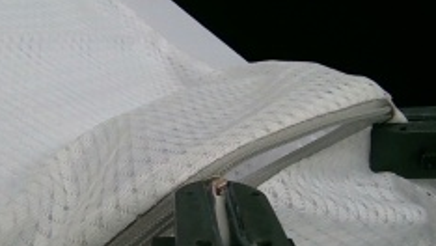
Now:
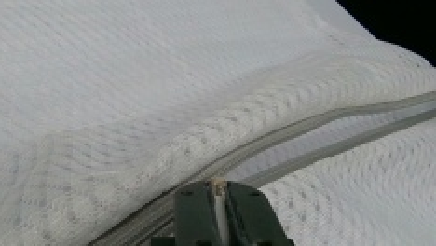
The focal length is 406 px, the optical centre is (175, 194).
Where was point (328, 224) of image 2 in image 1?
out of view
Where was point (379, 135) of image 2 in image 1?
hidden
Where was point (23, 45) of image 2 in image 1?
out of view
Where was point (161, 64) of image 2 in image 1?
out of view
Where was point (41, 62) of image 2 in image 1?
out of view
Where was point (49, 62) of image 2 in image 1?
out of view
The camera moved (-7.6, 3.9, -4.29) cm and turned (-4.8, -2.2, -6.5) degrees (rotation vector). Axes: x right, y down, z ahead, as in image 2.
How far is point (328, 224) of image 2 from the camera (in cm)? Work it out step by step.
Match in image 1: out of view, so can't triangulate
Depth by eye ≈ 18.2 cm
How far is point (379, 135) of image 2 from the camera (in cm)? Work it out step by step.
Match in image 1: hidden, so can't triangulate
Depth by eye ≈ 23.8 cm
